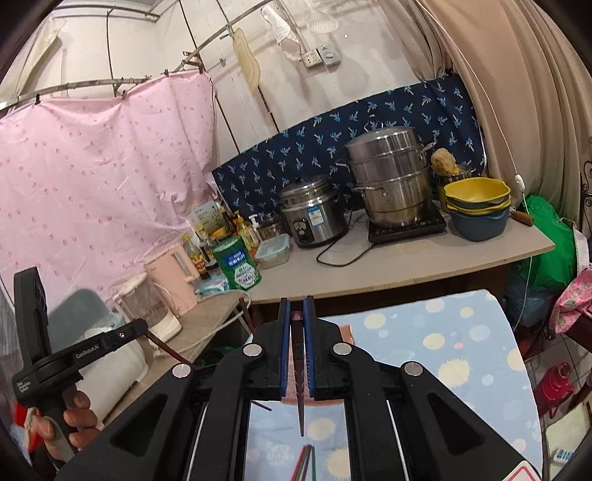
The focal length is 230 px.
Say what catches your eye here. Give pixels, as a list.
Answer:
- basket [346,331]

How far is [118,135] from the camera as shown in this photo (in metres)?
0.73

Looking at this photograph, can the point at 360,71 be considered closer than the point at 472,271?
No

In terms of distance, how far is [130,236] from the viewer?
0.77 meters

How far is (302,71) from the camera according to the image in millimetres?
943

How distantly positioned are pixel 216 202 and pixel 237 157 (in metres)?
0.32

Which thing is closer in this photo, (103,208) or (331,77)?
(103,208)

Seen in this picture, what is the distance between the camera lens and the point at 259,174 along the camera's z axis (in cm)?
119.9

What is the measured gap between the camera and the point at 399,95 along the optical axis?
0.78 m

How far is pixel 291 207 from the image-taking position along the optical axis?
915mm

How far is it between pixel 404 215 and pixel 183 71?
137.0 cm

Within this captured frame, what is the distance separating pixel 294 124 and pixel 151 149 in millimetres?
771

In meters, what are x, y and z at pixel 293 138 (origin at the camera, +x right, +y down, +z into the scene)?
(-0.019, -0.537, 1.033)

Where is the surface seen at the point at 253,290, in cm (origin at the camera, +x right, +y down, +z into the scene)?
(-16.2, 15.4, 82.8)

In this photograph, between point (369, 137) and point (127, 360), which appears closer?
point (127, 360)

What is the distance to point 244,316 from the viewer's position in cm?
86.3

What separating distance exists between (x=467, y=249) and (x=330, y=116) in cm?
80.5

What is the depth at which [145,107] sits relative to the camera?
2.703 feet
